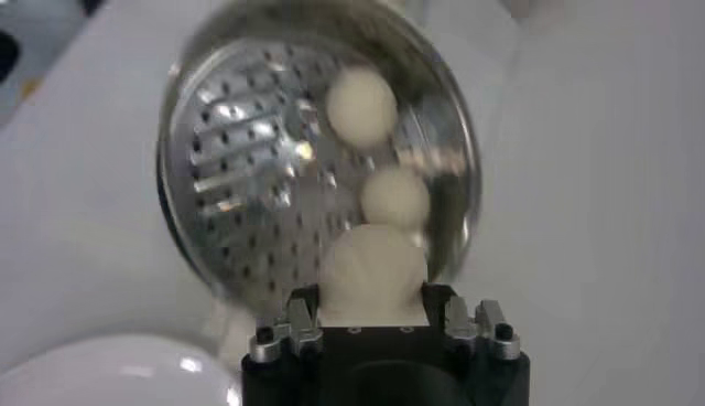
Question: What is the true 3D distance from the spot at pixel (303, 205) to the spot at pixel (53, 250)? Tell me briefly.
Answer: The distance is about 0.269 m.

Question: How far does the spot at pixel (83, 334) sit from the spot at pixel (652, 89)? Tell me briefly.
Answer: The distance is about 0.731 m.

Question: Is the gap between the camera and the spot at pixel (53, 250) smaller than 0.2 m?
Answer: No.

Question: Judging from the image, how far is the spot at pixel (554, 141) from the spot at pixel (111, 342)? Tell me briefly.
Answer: Around 0.644 m.

